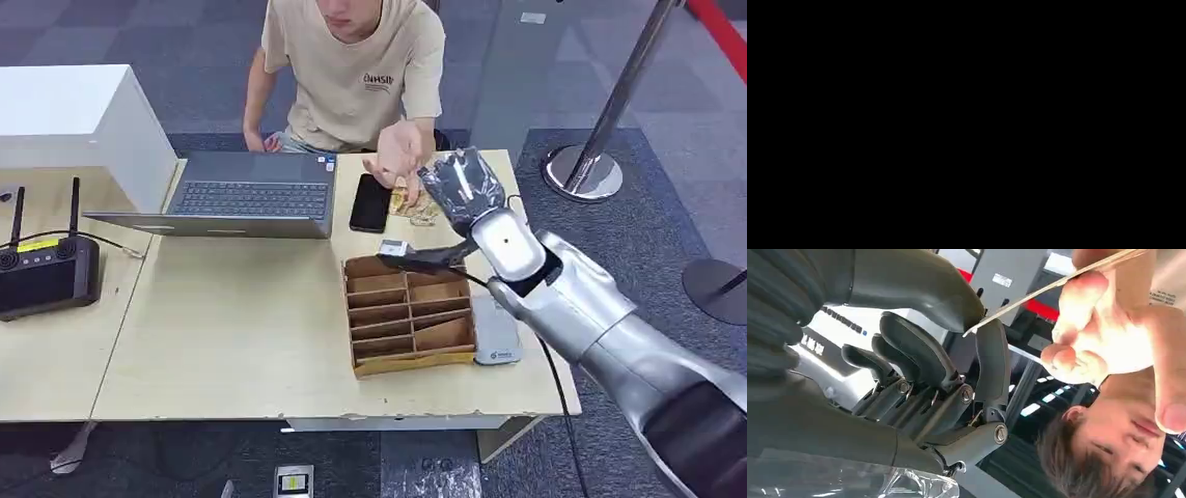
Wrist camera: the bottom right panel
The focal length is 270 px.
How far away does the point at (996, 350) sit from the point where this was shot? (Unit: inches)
About 5.4 inches.
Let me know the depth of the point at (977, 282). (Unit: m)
It's 0.920 meters away.
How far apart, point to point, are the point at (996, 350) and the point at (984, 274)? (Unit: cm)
Just about 84.3 centimeters.
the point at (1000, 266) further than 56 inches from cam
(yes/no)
No.
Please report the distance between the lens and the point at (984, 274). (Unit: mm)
I'd estimate 913 millimeters.
